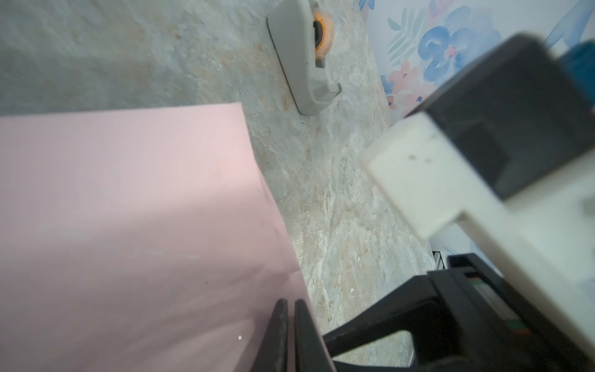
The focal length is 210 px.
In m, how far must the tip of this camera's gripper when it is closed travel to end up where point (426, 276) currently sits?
0.07

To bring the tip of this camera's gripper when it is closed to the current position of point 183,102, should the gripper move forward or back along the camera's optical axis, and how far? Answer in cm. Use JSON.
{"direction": "forward", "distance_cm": 7.0}

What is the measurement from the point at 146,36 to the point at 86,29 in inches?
1.35

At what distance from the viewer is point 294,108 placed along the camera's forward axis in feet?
0.85

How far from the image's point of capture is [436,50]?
480mm

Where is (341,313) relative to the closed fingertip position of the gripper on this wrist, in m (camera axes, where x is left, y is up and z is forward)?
(-0.058, -0.087, 0.155)

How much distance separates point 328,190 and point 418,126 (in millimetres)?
224

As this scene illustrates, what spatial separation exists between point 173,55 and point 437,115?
19.2 cm

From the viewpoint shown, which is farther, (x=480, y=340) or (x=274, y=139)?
(x=274, y=139)

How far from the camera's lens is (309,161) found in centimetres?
26.1

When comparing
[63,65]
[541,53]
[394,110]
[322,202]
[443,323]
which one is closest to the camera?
[541,53]

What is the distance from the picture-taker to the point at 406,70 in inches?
20.69

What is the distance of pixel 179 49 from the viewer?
0.17 metres

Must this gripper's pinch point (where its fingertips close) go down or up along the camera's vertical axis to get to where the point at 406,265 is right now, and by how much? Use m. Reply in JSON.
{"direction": "down", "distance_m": 0.089}

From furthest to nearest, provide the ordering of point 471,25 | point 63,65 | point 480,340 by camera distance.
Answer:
point 471,25 > point 63,65 > point 480,340

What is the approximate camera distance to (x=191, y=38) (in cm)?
18.0

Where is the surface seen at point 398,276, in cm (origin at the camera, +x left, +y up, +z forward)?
(-19.4, -14.8, 38.2)

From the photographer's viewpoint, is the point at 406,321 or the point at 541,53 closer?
the point at 541,53

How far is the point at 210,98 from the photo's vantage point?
0.18 m

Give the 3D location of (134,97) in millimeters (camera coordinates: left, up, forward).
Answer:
(107, 59, 142)

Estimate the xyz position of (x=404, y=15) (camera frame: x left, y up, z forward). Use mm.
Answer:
(-268, 392, 499)

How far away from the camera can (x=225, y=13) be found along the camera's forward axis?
21.0 centimetres

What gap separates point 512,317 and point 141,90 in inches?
8.89

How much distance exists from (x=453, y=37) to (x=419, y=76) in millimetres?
87

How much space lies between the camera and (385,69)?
55.4 cm

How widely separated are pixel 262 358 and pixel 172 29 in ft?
0.72

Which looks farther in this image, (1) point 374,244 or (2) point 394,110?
(2) point 394,110
